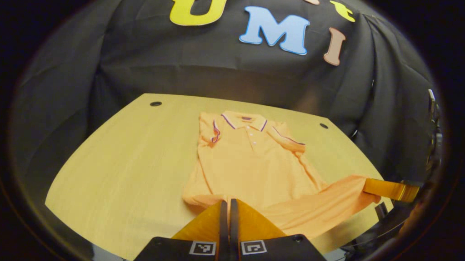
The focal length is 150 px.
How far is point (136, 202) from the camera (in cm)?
23.3
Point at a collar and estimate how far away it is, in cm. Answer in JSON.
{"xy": [238, 120], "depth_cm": 59.0}
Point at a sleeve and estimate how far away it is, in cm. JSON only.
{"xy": [279, 131], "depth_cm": 52.9}
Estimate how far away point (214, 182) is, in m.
0.321
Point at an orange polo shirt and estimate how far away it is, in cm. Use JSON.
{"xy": [255, 169], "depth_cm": 37.3}
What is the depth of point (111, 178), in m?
0.262
